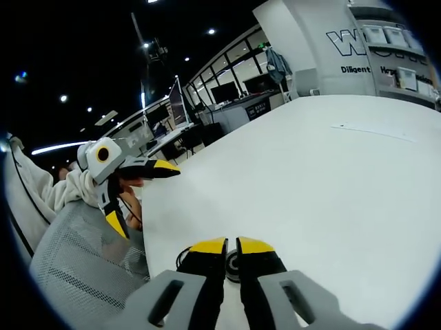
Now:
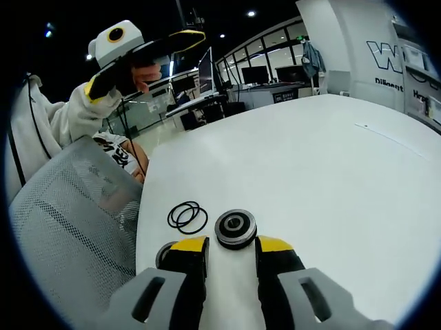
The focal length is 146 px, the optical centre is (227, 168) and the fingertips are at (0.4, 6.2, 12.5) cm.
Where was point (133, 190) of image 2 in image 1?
[131, 235]
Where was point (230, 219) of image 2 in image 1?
[233, 260]
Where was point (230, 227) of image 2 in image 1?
[234, 266]
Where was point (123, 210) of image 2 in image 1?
[126, 256]
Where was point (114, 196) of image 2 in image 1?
[114, 243]
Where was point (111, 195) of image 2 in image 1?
[111, 243]
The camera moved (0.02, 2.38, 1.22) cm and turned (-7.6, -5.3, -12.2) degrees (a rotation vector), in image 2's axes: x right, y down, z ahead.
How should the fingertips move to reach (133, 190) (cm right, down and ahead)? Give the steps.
Same point in image 1: (131, 235)
Lens distortion: too large to triangulate
Estimated depth: about 27.0 cm
Right of the camera: about -20.7 cm
Down from the camera: about 4.7 cm
From the fingertips = (right, down, depth) - fingertips = (-20.7, 4.7, 27.0) - (0.4, 6.2, 12.5) = (-21.1, -1.5, 14.5) cm
Between the fingers? no
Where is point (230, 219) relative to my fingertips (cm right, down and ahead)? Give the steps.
Same point in image 1: (233, 260)
Lens distortion: too large to triangulate
Estimated depth: about 14.0 cm
Right of the camera: about 0.3 cm
Down from the camera: about 5.1 cm
From the fingertips = (right, down, depth) - fingertips = (0.3, 5.1, 14.0) - (0.4, 6.2, 12.5) = (-0.1, -1.1, 1.5) cm
Between the fingers? maybe
